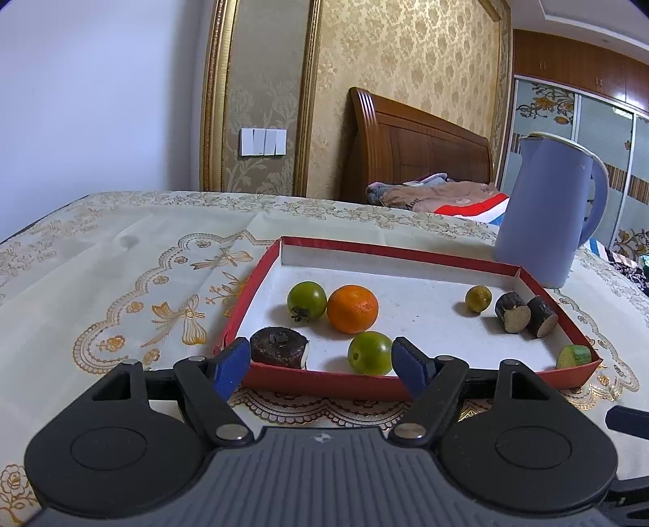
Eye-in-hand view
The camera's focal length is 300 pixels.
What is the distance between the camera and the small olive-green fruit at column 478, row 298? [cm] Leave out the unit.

28.5

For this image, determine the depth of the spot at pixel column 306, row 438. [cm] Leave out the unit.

5.9

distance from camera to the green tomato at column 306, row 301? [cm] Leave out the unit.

24.9

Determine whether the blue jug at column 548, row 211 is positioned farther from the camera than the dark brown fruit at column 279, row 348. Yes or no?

yes

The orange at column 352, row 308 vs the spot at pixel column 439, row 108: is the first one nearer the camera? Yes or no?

yes

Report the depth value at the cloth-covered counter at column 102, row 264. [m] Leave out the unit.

0.308

